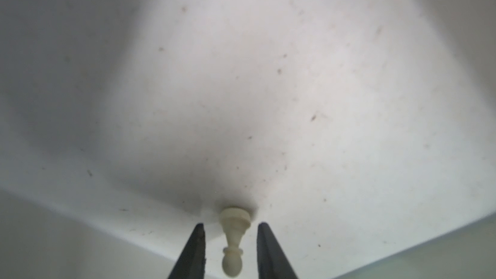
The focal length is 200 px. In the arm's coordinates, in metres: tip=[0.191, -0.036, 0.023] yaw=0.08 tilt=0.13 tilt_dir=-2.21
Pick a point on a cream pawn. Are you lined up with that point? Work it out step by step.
Cream pawn: pixel (232, 239)
Spot straight below the gripper: (228, 237)
Error right in the image ≈ 0.002 m
Error up in the image ≈ 0.001 m
Image right, in the arm's axes = (cos(yaw), sin(yaw)) = (cos(0.08), sin(0.08)) = (0.997, 0.080)
Image up, in the arm's axes = (-sin(yaw), cos(yaw)) = (-0.080, 0.997)
Move = error right * image right + error up * image up = 0.002 * (0.997, 0.080) + 0.001 * (-0.080, 0.997) = (0.002, 0.001) m
Target = tip + move = (0.191, -0.036) + (0.002, 0.001) = (0.193, -0.035) m
Distance to move = sqrt(0.002^2 + 0.001^2) = 0.002 m
Lined up (within 0.02 m)? 0.002 < 0.02, so yes
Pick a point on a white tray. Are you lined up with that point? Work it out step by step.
White tray: pixel (253, 63)
Spot straight below the gripper: (228, 237)
Error right in the image ≈ 0.008 m
Error up in the image ≈ 0.074 m
Image right, in the arm's axes = (cos(yaw), sin(yaw)) = (cos(0.08), sin(0.08)) = (0.997, 0.080)
Image up, in the arm's axes = (-sin(yaw), cos(yaw)) = (-0.080, 0.997)
Move = error right * image right + error up * image up = 0.008 * (0.997, 0.080) + 0.074 * (-0.080, 0.997) = (0.002, 0.074) m
Target = tip + move = (0.191, -0.036) + (0.002, 0.074) = (0.193, 0.038) m
Distance to move = sqrt(0.002^2 + 0.074^2) = 0.074 m
Lined up (within 0.02 m)? 0.074 >= 0.02, so no
